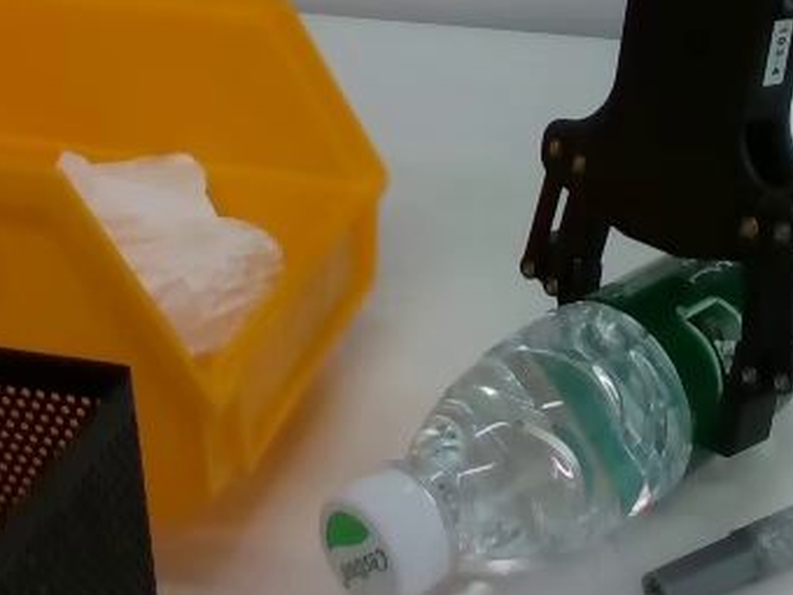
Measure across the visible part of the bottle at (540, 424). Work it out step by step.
True size ≈ 5.7 cm
Edges: (490, 348), (611, 531)
Apparent size = √((611 - 490)² + (531 - 348)²) = 219 px
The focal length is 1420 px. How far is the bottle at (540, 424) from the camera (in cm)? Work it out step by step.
Distance = focal length × true size / apparent size = 1420 × 5.7 / 219 = 37.0 cm
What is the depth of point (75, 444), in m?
0.256
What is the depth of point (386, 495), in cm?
32.2
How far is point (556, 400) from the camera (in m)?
0.359
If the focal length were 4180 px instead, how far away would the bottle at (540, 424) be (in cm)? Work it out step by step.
Distance = focal length × true size / apparent size = 4180 × 5.7 / 219 = 108.8 cm
